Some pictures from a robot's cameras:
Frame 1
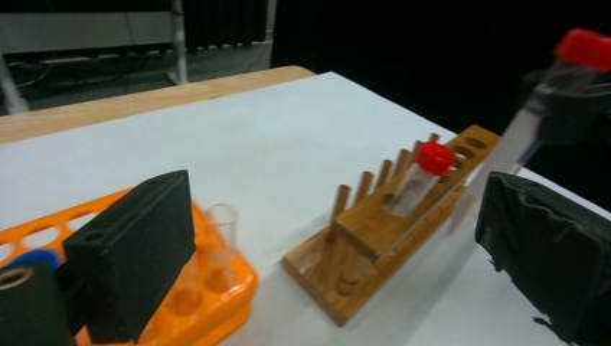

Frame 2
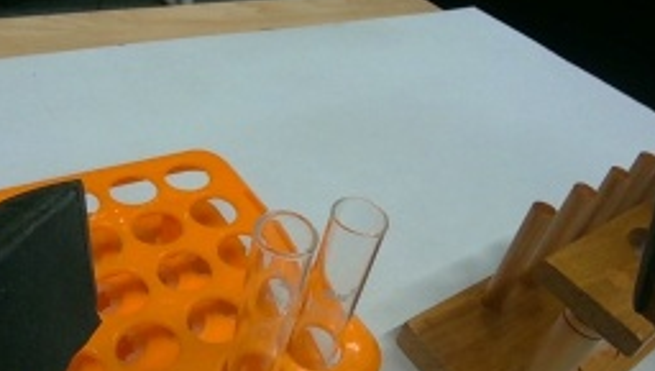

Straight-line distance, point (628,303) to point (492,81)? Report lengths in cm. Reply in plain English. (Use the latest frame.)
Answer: The 3D distance between point (628,303) and point (492,81) comes to 34.3 centimeters.
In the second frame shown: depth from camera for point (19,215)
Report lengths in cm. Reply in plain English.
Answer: The range from the camera to point (19,215) is 7.1 centimeters.
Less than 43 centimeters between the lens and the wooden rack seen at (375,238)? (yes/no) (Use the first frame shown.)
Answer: yes
